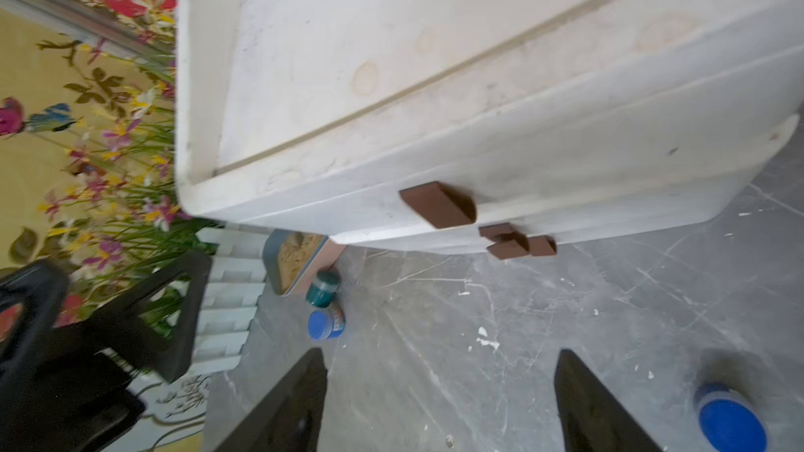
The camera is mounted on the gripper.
how much to nudge the hand left or right for the blue paint can near (x=327, y=319)
12.9 centimeters to the left.

How far away from the viewer does the blue paint can near (x=327, y=319) sit?
40.0 centimeters.

